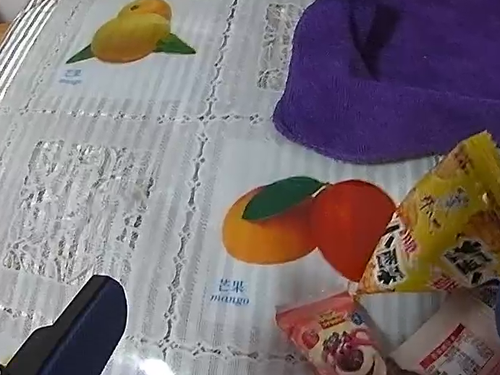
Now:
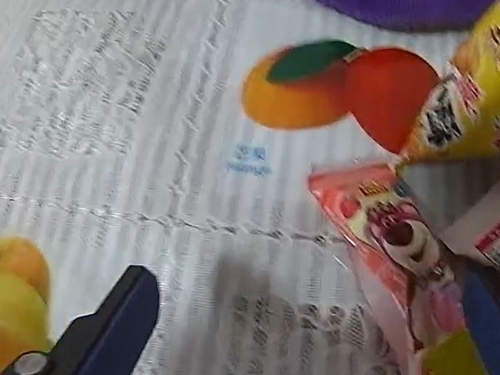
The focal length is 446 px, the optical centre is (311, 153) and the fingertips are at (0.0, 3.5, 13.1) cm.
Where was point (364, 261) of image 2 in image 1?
out of view
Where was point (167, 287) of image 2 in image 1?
out of view
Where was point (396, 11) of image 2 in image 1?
[356, 151]
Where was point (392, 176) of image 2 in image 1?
[351, 303]
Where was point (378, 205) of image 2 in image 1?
[334, 336]
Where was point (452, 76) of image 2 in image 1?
[397, 226]
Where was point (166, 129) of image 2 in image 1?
[158, 262]
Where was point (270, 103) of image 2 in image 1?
[246, 240]
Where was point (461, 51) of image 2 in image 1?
[404, 205]
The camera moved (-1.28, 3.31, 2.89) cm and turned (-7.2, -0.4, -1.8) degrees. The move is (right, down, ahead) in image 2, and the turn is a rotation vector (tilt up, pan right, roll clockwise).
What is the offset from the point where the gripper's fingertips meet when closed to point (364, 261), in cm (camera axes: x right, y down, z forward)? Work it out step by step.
Match in image 1: out of view, so can't triangulate
Depth ≈ 13.7 cm
Right of the camera = (x - centre x) · depth / focal length = (364 - 311) · 13.7 / 446 = 1.6 cm
Down from the camera = (y - centre y) · depth / focal length = (261 - 153) · 13.7 / 446 = 3.3 cm
From the fingertips = (right, down, depth) - fingertips = (1.6, 3.3, 13.7) - (0.0, 3.5, 13.1) = (1.6, -0.2, 0.6) cm
Between the fingers? maybe
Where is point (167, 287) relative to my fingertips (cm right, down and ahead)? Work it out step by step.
Match in image 1: out of view, so can't triangulate
Depth ≈ 14.0 cm
Right of the camera ≈ -4.9 cm
Down from the camera ≈ 4.5 cm
From the fingertips = (right, down, depth) - fingertips = (-4.9, 4.5, 14.0) - (0.0, 3.5, 13.1) = (-4.9, 1.0, 0.9) cm
Between the fingers? maybe
